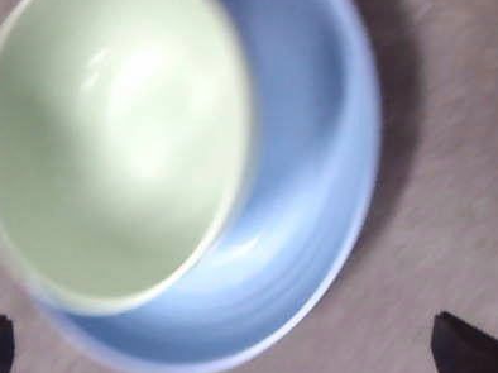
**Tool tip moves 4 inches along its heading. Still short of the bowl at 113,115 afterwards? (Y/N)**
Y

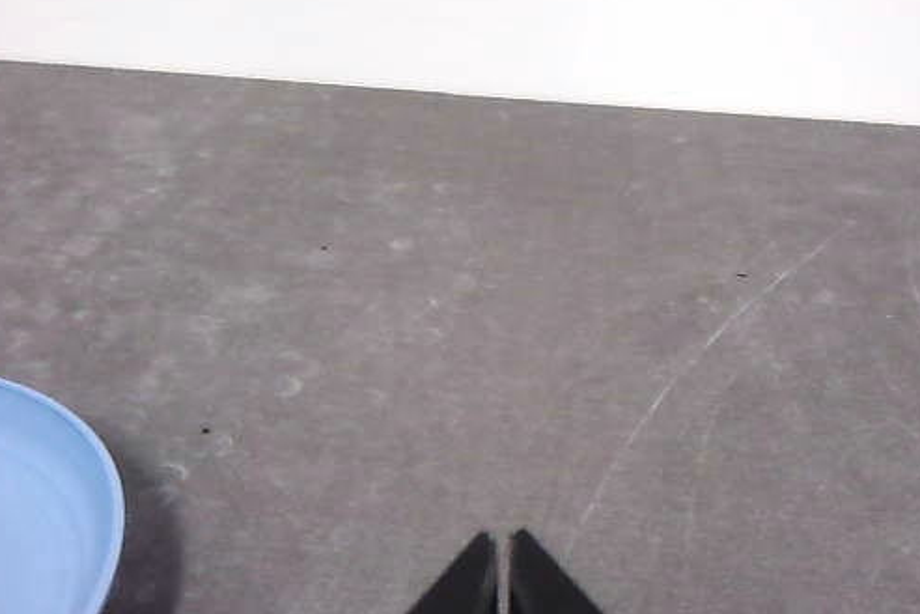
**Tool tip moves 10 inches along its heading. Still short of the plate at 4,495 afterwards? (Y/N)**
N

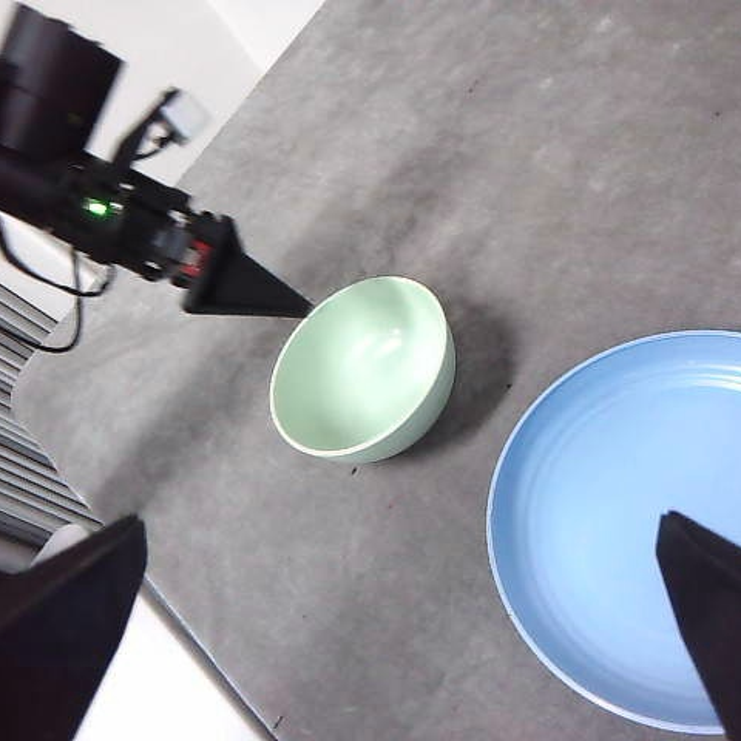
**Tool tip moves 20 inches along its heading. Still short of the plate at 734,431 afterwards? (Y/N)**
N

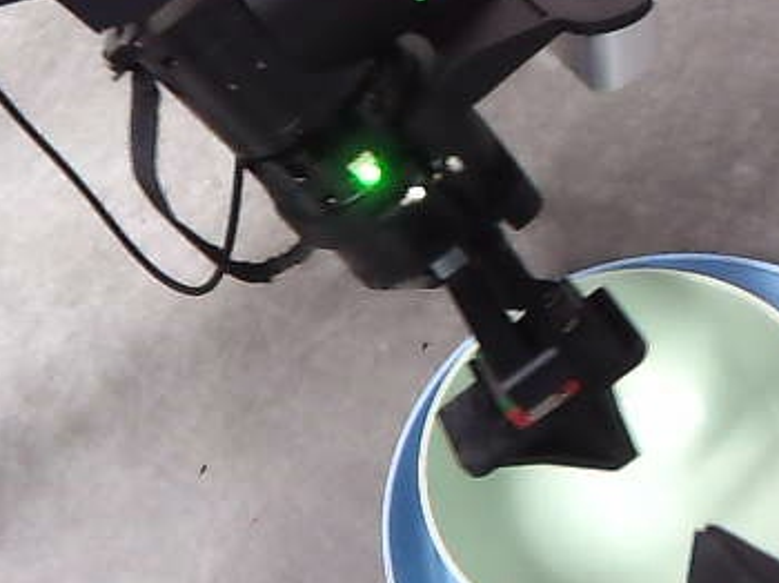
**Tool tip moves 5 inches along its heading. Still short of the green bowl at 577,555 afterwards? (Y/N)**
Y

